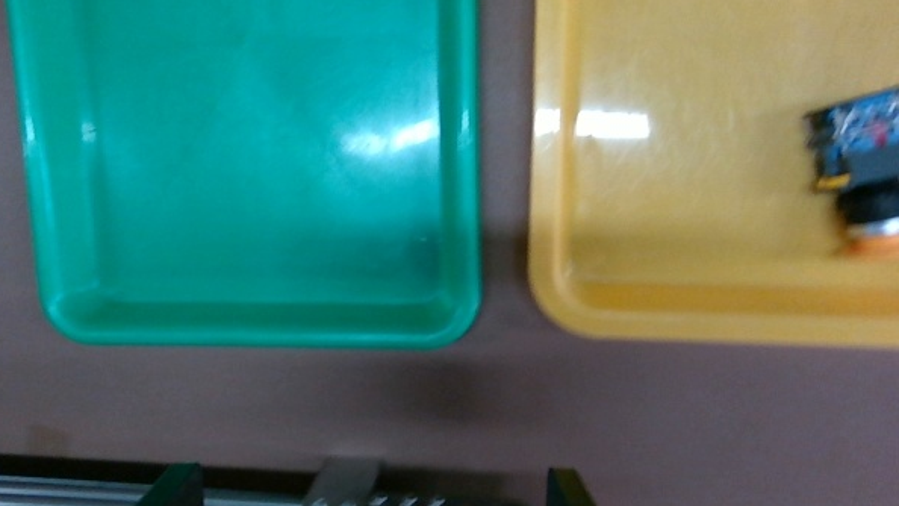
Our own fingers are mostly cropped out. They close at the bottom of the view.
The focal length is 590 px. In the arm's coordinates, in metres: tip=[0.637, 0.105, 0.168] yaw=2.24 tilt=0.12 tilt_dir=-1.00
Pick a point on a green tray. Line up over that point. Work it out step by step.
Green tray: pixel (248, 84)
Where the gripper would land: (431, 350)
Gap right in the image ≈ -0.102 m
Gap up in the image ≈ 0.147 m
Image right, in the arm's axes = (cos(yaw), sin(yaw)) = (cos(2.24), sin(2.24)) = (-0.620, 0.784)
Image up, in the arm's axes = (-sin(yaw), cos(yaw)) = (-0.784, -0.620)
Move = gap right · image right + gap up · image up = -0.102 · (-0.620, 0.784) + 0.147 · (-0.784, -0.620) = (-0.052, -0.171) m
Target = tip + move = (0.637, 0.105) + (-0.052, -0.171) = (0.585, -0.066) m
Length of the move = √((-0.052)² + (-0.171)²) = 0.179 m
Lined up before the move (within 0.02 m)? 0.179 ≥ 0.02, so no
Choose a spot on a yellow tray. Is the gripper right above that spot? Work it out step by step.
Yellow tray: pixel (698, 23)
Where the gripper would land: (431, 350)
Gap right in the image ≈ 0.139 m
Gap up in the image ≈ 0.167 m
Image right, in the arm's axes = (cos(yaw), sin(yaw)) = (cos(2.24), sin(2.24)) = (-0.620, 0.784)
Image up, in the arm's axes = (-sin(yaw), cos(yaw)) = (-0.784, -0.620)
Move = gap right · image right + gap up · image up = 0.139 · (-0.620, 0.784) + 0.167 · (-0.784, -0.620) = (-0.217, 0.005) m
Target = tip + move = (0.637, 0.105) + (-0.217, 0.005) = (0.420, 0.110) m
Length of the move = √((-0.217)² + 0.005²) = 0.217 m
Lined up (within 0.02 m)? 0.217 ≥ 0.02, so no
